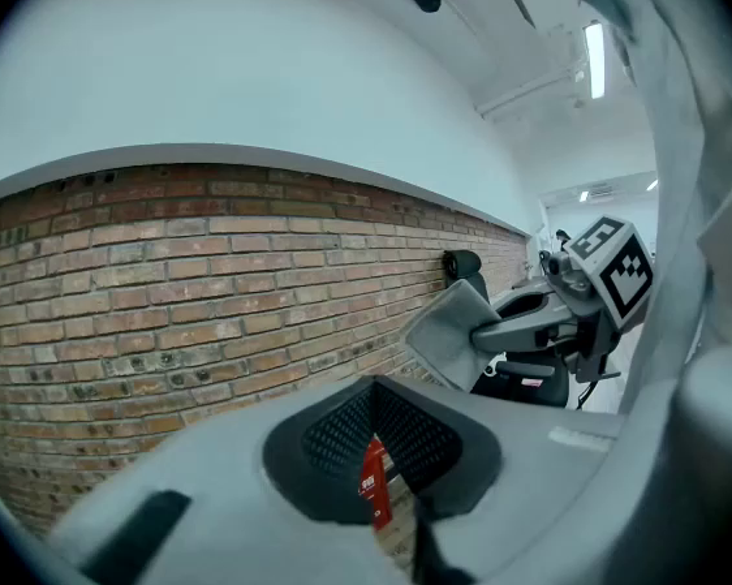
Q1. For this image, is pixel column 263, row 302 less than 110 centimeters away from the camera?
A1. Yes.

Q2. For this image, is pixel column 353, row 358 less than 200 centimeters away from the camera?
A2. Yes.

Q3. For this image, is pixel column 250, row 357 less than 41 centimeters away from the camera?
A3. No.

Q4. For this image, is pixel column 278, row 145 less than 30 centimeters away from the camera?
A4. No.

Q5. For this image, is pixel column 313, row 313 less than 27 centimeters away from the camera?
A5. No.

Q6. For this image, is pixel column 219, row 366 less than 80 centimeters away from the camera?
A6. Yes.

